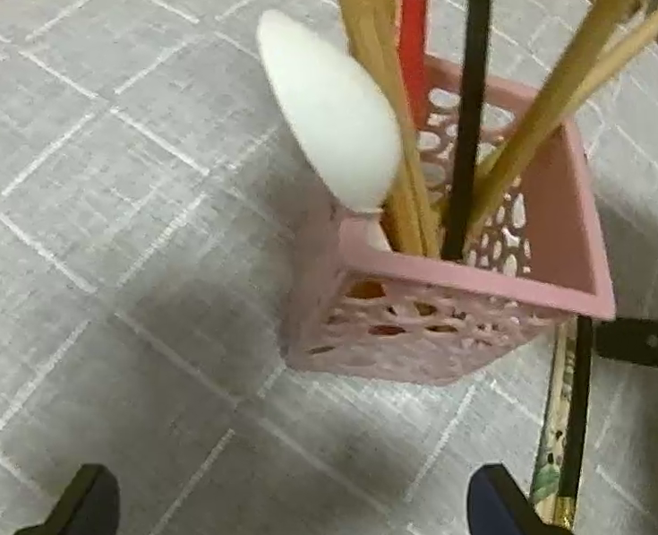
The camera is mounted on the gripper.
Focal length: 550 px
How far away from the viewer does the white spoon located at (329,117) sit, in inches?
3.9 inches
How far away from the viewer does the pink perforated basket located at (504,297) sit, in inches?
5.0 inches
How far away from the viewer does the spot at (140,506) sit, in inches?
6.7 inches
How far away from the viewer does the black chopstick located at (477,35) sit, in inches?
4.9 inches
